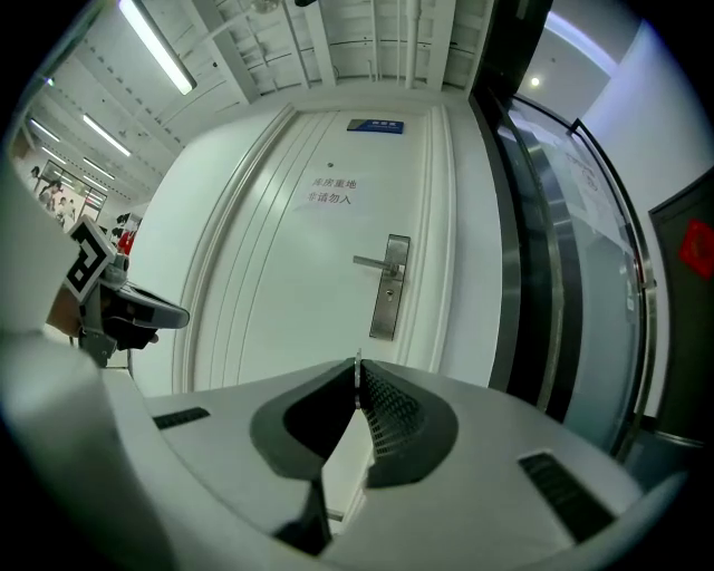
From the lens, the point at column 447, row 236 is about 0.49 metres away.
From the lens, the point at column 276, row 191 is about 0.68 metres away.
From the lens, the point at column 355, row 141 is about 0.72 metres away.
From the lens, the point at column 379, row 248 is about 0.56 metres away.
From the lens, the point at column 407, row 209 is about 0.59 metres away.
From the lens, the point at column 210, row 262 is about 0.60 metres away.
